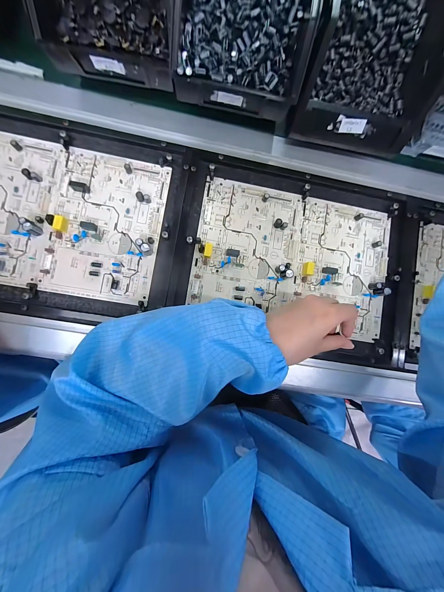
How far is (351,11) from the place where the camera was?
0.970 feet

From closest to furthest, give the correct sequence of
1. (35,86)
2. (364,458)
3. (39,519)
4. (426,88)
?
(39,519)
(364,458)
(426,88)
(35,86)

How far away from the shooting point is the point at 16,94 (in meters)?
0.320

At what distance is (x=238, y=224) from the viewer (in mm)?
354

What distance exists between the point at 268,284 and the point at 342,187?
189 mm

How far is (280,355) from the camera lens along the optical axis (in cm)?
23.3

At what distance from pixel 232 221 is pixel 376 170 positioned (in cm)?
24.2

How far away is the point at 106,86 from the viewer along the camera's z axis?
1.088 feet

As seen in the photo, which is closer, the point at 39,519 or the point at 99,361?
the point at 39,519

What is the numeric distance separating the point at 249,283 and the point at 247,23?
307 millimetres

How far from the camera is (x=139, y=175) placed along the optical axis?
34.2 cm

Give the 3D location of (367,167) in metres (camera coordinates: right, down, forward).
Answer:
(0.223, -0.197, 0.373)

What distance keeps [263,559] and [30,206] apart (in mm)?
449

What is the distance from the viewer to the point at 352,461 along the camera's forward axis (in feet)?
0.847

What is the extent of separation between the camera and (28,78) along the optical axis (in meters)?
0.325

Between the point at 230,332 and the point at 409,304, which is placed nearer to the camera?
the point at 230,332

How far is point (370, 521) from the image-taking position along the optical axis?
183mm

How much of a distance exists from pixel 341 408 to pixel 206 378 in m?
0.452

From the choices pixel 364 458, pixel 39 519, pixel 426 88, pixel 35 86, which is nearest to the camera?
pixel 39 519

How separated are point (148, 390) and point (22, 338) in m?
0.198

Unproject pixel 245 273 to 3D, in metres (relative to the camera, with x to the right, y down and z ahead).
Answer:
(0.034, -0.032, 0.350)

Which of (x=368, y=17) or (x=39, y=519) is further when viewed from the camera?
(x=368, y=17)

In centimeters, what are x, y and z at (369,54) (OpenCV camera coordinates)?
(19.4, -31.8, 32.1)
